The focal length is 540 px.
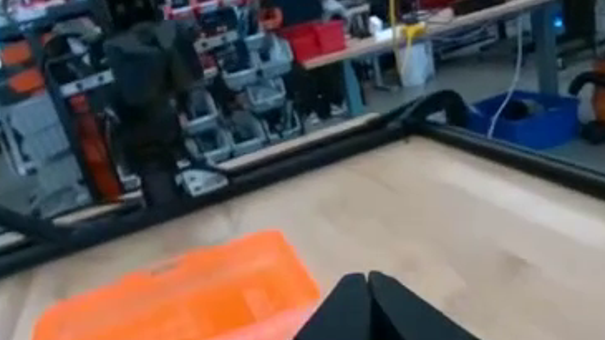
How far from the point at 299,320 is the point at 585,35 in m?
4.078

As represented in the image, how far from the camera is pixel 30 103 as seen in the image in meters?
2.672

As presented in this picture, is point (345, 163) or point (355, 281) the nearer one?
point (355, 281)

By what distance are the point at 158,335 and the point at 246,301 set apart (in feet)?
0.250

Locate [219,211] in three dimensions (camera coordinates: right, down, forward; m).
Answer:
(-0.107, 0.054, 0.692)

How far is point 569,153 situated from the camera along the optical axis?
270.1cm

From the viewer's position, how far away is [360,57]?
251.6 centimetres

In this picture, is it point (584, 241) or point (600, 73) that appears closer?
point (584, 241)

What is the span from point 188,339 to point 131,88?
0.230 meters

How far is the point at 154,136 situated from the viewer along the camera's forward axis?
66.3cm

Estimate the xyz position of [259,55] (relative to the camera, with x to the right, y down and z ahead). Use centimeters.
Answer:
(-18.8, -49.7, 238.6)

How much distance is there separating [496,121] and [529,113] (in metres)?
0.192

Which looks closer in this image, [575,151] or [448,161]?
[448,161]

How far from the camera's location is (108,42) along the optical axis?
49.2 centimetres

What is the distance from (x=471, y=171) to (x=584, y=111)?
270.2 centimetres

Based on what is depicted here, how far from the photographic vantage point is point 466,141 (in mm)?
671

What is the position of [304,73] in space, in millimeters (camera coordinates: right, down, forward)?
(9, -440, 2513)

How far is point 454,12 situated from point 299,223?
2.438m

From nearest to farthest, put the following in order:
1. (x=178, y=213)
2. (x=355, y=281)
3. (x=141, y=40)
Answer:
(x=355, y=281) < (x=141, y=40) < (x=178, y=213)

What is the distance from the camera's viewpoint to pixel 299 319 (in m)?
0.375

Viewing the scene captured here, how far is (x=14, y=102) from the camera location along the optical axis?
9.526 feet

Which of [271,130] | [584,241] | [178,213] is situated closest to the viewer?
[584,241]

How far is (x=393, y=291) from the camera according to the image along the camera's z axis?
0.307ft
